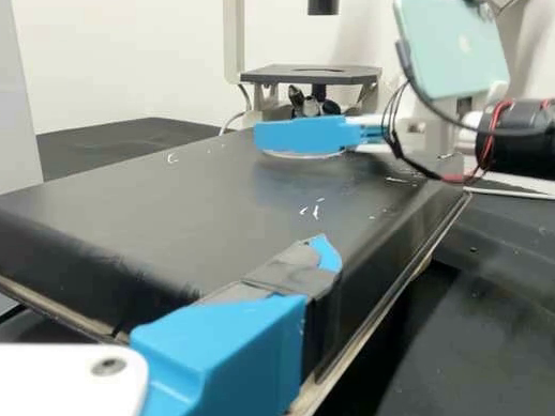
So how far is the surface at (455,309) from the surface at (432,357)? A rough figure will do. 7 centimeters
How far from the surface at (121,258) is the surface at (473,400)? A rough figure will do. 23 centimeters
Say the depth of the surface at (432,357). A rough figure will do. 35 centimeters
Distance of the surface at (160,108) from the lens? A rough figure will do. 113 centimeters
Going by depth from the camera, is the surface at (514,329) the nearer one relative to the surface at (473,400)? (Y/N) N
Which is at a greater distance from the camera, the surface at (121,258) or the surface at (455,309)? the surface at (455,309)
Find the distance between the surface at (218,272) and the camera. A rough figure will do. 24 centimeters
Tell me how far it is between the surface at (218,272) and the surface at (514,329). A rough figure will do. 26 centimeters
